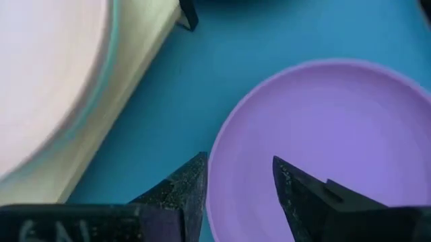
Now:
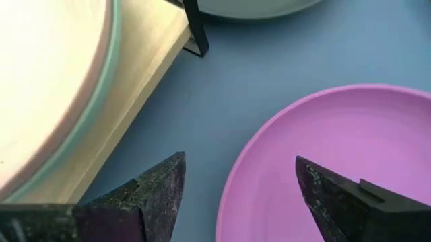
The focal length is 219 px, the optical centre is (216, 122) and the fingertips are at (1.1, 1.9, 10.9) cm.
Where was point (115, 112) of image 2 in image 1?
[116, 87]
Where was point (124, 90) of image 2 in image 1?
[123, 65]
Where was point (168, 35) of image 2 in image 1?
[160, 15]
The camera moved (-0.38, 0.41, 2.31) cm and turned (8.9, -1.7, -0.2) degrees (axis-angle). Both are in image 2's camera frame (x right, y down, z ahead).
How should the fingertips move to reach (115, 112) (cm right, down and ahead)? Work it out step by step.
Match in image 1: (116, 87)
Lens distortion: small
Without the rotation = (116, 87) rotated by (-8.9, 1.7, 0.2) degrees = (125, 121)
Parallax in x = 125 - 115 = 10 px
Pixels from centre = 125 - 216 = -91 px
Depth = (focal length · move right - pixels from centre · move ahead) / parallax = (219 · (-0.38) - (-91) · 2.31) / 10 = (-83.22 - (-210.21)) / 10 = 126.99 / 10 = 12.7 cm
Right of the camera = (x - centre x) · depth / focal length = (115 - 216) · 12.7 / 219 = -5.9 cm
Down from the camera = (y - centre y) · depth / focal length = (112 - 122) · 12.7 / 219 = -0.6 cm
From the fingertips = (right, down, depth) - fingertips = (-5.9, -0.6, 12.7) - (1.1, 1.9, 10.9) = (-7.0, -2.5, 1.8) cm
Would closing now pinch that exact spot? no
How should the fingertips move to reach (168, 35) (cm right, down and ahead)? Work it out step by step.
Match in image 1: (160, 15)
Lens distortion: small, but there's too little parallax to triangulate reliably
Depth by eye ≈ 13.3 cm
Right of the camera = (x - centre x) · depth / focal length = (168 - 216) · 13.3 / 219 = -2.9 cm
Down from the camera = (y - centre y) · depth / focal length = (35 - 122) · 13.3 / 219 = -5.3 cm
From the fingertips = (right, down, depth) - fingertips = (-2.9, -5.3, 13.3) - (1.1, 1.9, 10.9) = (-4.0, -7.2, 2.4) cm
Would closing now pinch that exact spot? no
